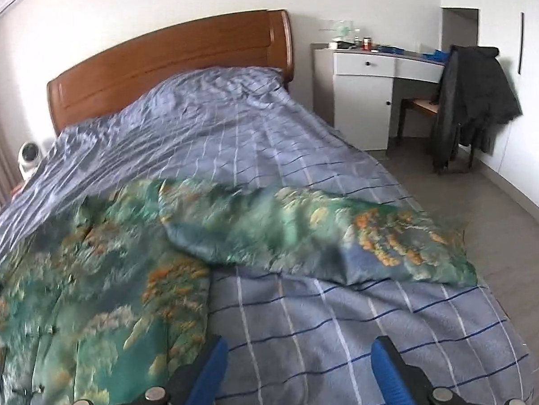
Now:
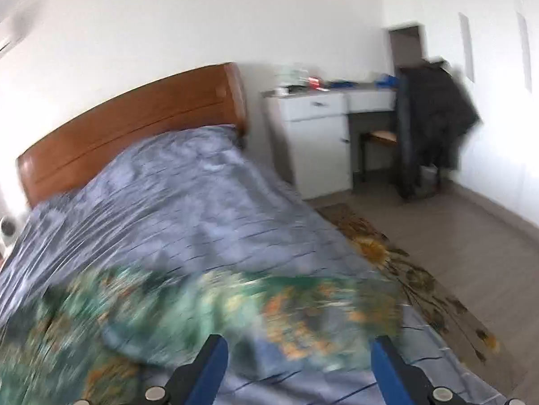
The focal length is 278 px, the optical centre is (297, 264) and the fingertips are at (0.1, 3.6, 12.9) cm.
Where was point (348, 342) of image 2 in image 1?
[433, 256]
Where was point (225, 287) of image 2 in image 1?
[306, 200]
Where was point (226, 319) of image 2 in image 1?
[311, 227]
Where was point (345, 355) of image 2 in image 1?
[431, 267]
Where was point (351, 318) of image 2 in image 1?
[433, 238]
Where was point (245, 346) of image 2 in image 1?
[334, 252]
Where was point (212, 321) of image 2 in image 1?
[296, 228]
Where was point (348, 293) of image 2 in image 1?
[424, 221]
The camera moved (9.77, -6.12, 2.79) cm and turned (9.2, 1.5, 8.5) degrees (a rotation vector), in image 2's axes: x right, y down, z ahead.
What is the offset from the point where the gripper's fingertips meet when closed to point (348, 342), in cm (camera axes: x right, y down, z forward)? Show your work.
Same point in image 1: (433, 256)
Lens distortion: too large to triangulate
Estimated depth ≈ 27.4 cm
Right of the camera ≈ 5.2 cm
Down from the camera ≈ 8.0 cm
From the fingertips = (right, down, depth) - fingertips = (5.2, 8.0, 27.4) - (0.1, 3.6, 12.9) = (5.1, 4.4, 14.5) cm
Between the fingers? no
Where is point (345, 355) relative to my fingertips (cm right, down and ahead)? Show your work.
Same point in image 1: (431, 267)
Lens distortion: too large to triangulate
Estimated depth ≈ 27.0 cm
Right of the camera ≈ 4.9 cm
Down from the camera ≈ 9.3 cm
From the fingertips = (right, down, depth) - fingertips = (4.9, 9.3, 27.0) - (0.1, 3.6, 12.9) = (4.8, 5.7, 14.1) cm
Between the fingers? no
